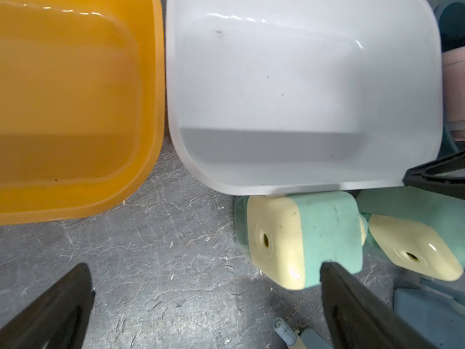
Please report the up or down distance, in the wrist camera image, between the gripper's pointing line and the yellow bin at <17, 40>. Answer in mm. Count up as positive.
76
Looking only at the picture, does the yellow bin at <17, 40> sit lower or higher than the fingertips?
higher
